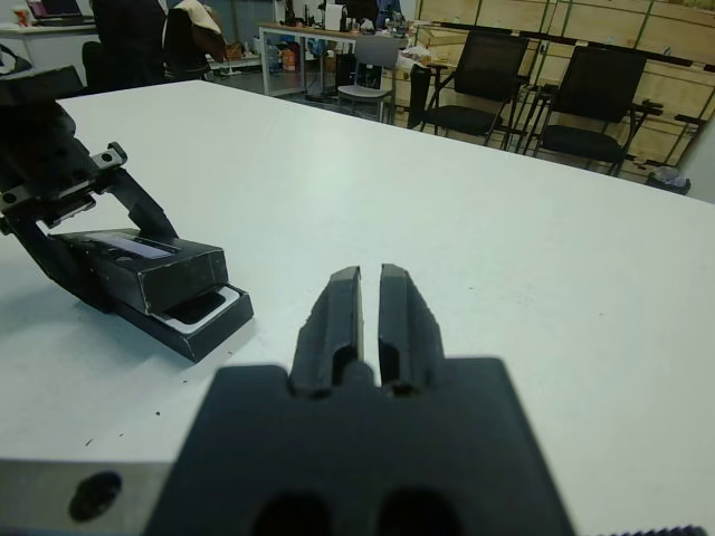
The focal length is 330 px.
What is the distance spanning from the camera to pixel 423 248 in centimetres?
29.3

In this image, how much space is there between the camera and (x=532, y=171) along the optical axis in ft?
1.49

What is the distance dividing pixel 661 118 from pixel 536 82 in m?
0.84

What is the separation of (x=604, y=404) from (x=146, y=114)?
0.70 m

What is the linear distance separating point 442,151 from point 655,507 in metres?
0.46

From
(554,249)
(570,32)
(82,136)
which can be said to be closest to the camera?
(554,249)

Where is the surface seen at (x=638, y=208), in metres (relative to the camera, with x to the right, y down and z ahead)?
(0.319, -0.093, 0.388)

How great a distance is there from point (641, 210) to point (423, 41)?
2713mm

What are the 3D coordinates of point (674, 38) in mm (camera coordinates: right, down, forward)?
(1863, -1515, 1914)

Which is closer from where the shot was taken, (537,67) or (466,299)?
(466,299)

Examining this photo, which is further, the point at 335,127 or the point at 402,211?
the point at 335,127

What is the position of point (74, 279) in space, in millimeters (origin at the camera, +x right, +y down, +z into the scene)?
(-171, -4, 191)

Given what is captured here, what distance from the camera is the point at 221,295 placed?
0.668ft

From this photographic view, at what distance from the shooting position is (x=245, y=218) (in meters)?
0.31

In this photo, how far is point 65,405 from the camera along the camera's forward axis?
162 millimetres

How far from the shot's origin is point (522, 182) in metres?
0.42

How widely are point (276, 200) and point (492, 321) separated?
242mm

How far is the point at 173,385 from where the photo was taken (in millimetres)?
176

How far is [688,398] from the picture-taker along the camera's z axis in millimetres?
193

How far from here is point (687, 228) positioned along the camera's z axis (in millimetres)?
361

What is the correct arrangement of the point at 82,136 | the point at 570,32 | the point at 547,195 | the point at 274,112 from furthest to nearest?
1. the point at 570,32
2. the point at 274,112
3. the point at 82,136
4. the point at 547,195

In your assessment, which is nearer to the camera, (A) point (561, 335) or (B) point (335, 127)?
(A) point (561, 335)

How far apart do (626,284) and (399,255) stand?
0.19m
